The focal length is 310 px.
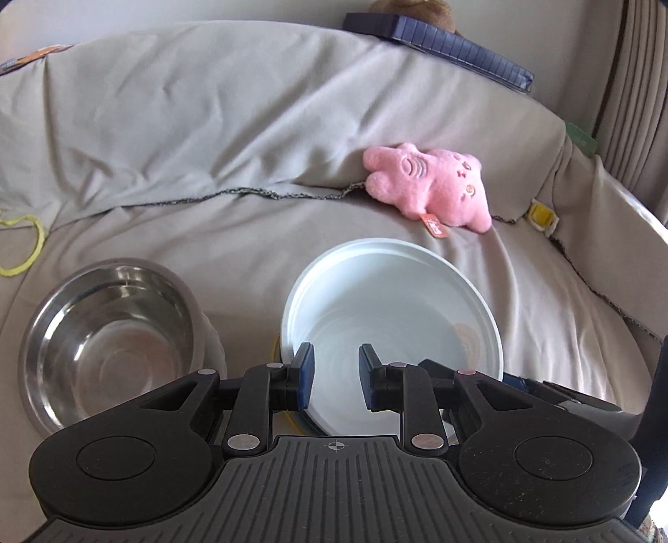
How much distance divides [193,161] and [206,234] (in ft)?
0.490

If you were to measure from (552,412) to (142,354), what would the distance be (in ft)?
0.924

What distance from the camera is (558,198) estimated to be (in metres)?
0.602

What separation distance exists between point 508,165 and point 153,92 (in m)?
0.691

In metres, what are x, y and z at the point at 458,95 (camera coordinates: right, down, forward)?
(0.228, -0.333, 0.476)

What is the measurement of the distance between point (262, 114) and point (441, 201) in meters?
0.314

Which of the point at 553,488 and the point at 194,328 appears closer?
the point at 553,488

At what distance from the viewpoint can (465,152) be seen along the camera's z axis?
54.7 cm

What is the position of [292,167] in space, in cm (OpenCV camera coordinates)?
(-6.7, -17.2, 47.8)

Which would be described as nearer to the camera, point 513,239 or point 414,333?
point 414,333

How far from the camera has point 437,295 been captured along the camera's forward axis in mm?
219

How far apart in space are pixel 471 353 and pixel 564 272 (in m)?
0.480

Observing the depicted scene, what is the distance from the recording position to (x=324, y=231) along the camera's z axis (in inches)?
16.84

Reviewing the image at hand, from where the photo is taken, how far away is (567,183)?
57.4cm

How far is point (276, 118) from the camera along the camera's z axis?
42.2 cm

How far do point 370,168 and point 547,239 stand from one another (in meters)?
0.452

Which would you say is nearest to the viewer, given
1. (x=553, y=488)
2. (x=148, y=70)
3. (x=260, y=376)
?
(x=553, y=488)

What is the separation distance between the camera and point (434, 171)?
46.8cm

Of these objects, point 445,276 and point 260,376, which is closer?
point 260,376

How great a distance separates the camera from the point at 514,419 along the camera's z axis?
0.200ft

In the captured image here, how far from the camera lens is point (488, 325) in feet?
0.628

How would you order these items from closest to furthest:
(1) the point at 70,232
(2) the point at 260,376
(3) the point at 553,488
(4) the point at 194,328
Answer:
(3) the point at 553,488 < (2) the point at 260,376 < (4) the point at 194,328 < (1) the point at 70,232

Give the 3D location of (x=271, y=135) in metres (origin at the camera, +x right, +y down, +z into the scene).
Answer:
(-0.097, -0.211, 0.436)
